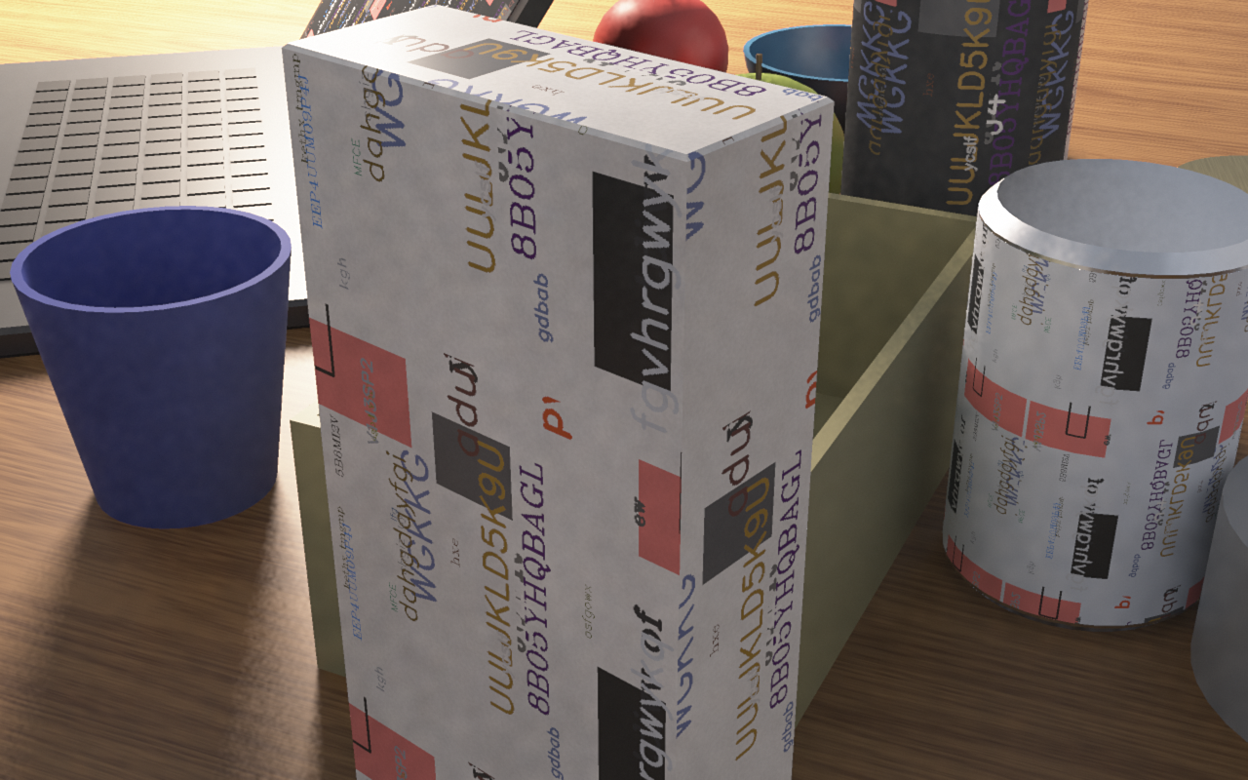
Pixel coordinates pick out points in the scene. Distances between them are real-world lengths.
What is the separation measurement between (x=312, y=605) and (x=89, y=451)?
10.4 cm

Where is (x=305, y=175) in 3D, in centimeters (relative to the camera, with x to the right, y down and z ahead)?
(-5.9, -4.0, 29.2)

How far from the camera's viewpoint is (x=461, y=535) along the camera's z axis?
0.986 ft

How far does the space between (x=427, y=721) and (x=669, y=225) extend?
14.4cm

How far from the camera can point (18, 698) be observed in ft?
1.312

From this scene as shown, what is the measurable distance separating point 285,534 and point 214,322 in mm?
70

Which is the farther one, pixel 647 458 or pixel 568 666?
pixel 568 666

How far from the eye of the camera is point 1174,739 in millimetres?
386

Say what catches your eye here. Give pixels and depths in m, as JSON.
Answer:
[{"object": "can", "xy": [1099, 390], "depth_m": 0.388}]

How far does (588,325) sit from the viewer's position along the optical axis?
0.840ft

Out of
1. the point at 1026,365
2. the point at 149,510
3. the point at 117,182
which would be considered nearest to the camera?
the point at 1026,365

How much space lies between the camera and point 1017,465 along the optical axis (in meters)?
0.409

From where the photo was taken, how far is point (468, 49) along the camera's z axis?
0.279m

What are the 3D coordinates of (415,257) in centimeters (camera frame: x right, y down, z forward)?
(-3.7, -2.3, 27.9)

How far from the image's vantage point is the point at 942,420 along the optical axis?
47.6 cm

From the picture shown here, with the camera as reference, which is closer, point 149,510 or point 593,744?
point 593,744

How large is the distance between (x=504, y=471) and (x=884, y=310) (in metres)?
0.257

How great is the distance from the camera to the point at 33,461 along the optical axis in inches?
19.87
